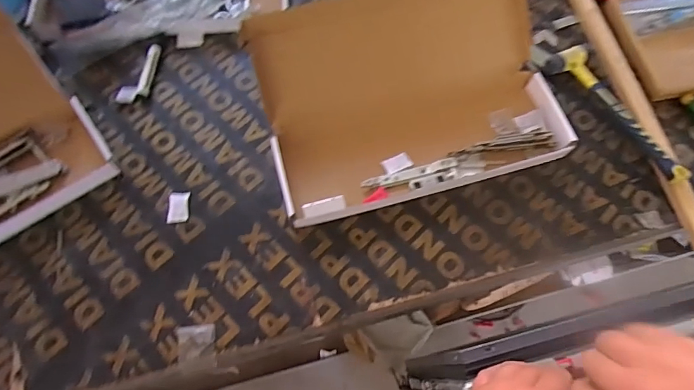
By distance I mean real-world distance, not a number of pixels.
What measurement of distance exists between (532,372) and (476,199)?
0.880 feet

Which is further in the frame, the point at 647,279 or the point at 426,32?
the point at 647,279

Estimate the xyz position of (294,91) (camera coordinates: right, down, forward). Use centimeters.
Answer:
(-7.1, -14.0, 59.6)

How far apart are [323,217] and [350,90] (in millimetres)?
182

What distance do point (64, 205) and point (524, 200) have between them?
657mm

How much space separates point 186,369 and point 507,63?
1.993 feet

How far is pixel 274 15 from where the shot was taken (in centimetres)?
58.2

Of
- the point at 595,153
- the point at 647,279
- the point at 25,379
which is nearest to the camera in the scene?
the point at 25,379

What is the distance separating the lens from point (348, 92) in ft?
2.017

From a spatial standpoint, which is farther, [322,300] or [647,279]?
[647,279]

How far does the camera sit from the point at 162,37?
73.5 cm

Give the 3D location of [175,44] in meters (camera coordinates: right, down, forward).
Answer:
(-0.285, -0.250, 0.734)

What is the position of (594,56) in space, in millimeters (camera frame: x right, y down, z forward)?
(408, -228, 729)

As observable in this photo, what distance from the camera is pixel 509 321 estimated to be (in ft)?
4.456

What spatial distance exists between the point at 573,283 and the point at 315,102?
0.989m

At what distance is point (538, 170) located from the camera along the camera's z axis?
25.17 inches

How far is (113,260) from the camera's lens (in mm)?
590

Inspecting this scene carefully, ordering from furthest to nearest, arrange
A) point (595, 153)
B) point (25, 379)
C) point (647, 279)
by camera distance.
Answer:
point (647, 279) > point (595, 153) > point (25, 379)

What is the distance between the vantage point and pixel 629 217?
611 millimetres

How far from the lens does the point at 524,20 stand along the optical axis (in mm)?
656

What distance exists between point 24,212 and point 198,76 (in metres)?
0.315

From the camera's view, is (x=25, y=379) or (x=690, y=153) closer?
(x=25, y=379)

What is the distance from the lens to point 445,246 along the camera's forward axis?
593 mm
